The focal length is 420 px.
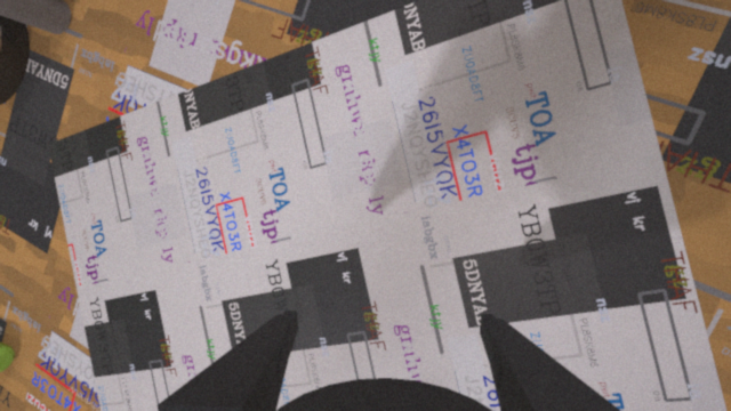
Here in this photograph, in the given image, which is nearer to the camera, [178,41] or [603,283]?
[603,283]

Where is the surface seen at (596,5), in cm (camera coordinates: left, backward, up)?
(-8.6, -15.8, 7.5)

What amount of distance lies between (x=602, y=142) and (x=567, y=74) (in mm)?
29

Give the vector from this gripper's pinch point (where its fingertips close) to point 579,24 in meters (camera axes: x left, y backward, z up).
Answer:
(-0.073, -0.005, 0.111)

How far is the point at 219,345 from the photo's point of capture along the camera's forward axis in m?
0.216

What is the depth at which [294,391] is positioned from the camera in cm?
20.3

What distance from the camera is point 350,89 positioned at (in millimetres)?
189

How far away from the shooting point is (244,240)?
20.9cm

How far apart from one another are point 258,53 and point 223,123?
39 millimetres

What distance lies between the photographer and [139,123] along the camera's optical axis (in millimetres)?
227

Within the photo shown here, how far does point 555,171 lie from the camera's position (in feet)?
0.539

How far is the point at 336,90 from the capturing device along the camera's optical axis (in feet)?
0.628

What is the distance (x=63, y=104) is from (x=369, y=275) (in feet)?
0.673

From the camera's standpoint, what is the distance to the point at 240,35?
0.206 meters

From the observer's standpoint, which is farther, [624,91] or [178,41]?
[178,41]

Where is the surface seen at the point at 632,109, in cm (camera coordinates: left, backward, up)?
(-9.8, -15.6, 3.5)

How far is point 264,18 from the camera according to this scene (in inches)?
7.95

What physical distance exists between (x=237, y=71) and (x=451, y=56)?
0.340ft

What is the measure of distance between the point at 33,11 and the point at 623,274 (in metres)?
0.305

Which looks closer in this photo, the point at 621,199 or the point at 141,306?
the point at 621,199

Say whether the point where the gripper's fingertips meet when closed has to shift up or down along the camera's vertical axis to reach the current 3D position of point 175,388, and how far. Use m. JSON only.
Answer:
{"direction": "down", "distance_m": 0.055}

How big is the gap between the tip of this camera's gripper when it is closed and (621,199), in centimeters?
9.8

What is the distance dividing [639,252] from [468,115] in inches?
3.22

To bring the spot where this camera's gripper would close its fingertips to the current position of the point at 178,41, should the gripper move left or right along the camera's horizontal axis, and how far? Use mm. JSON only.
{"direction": "left", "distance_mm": 104}

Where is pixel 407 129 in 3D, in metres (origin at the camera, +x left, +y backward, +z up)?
(-0.018, -0.182, 0.033)
